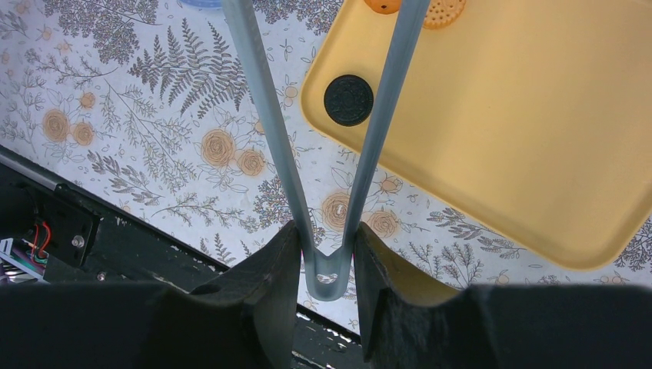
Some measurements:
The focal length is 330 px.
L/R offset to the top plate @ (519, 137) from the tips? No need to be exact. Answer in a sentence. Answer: To line the gripper up with the top plate @ (519, 137), it needs to move 7 inches right.
